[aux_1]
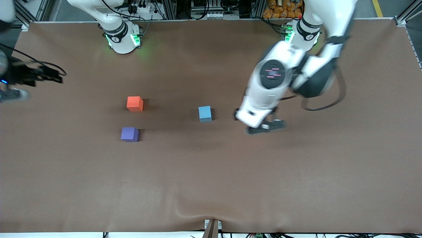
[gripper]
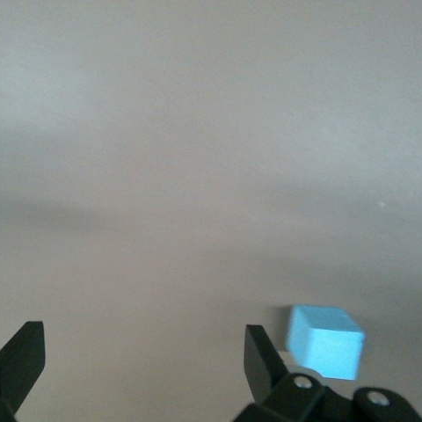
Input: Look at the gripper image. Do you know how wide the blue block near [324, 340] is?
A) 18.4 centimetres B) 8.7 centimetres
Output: B
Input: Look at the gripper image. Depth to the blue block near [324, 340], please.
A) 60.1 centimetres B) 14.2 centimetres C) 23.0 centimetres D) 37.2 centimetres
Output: D
